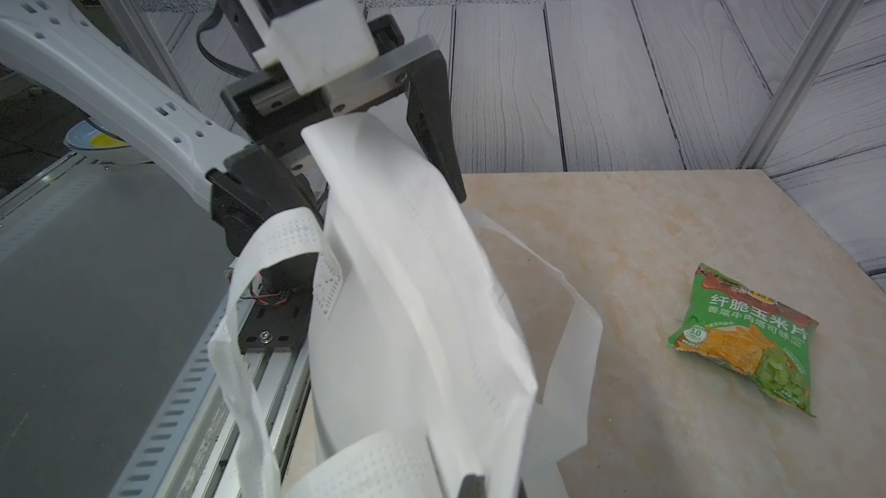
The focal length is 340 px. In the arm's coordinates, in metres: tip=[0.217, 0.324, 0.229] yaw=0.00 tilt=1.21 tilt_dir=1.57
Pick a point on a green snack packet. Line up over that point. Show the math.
Green snack packet: pixel (746, 336)
Spot straight below the gripper: (481, 481)
Offset right in the image ≈ 0.264 m
Offset up in the image ≈ 0.171 m
Image right, in the arm's axes = (cos(yaw), sin(yaw)) = (cos(0.00), sin(0.00)) = (1.000, 0.000)
Image up, in the arm's axes = (-sin(yaw), cos(yaw)) = (0.000, 1.000)
Move = offset right × image right + offset up × image up = 0.264 × (1.000, 0.000) + 0.171 × (0.000, 1.000) = (0.264, 0.171) m
Goal = tip + move = (0.217, 0.324) + (0.264, 0.171) = (0.481, 0.495) m
Length of the move = √(0.264² + 0.171²) = 0.315 m
Lined up before the move (within 0.02 m)? 0.315 ≥ 0.02, so no
